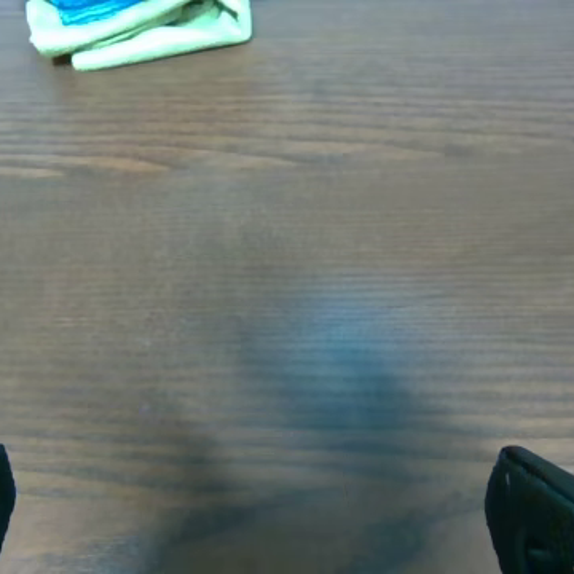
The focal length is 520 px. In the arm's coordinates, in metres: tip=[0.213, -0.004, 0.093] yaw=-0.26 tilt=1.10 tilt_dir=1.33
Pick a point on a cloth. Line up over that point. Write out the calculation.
Cloth: pixel (115, 32)
Where the gripper would land: (249, 567)
Gap right in the picture: about -0.092 m
Gap up in the picture: about 0.317 m
Picture right, in the arm's axes = (cos(yaw), sin(yaw)) = (cos(-0.26), sin(-0.26)) = (0.966, -0.257)
Picture up, in the arm's axes = (-sin(yaw), cos(yaw)) = (0.257, 0.966)
Move = gap right * picture right + gap up * picture up = -0.092 * (0.966, -0.257) + 0.317 * (0.257, 0.966) = (-0.007, 0.330) m
Goal = tip + move = (0.213, -0.004) + (-0.007, 0.330) = (0.206, 0.326) m
Distance to move = sqrt((-0.007)^2 + 0.330^2) = 0.330 m
Lined up to begin with (within 0.02 m)? 0.330 >= 0.02, so no
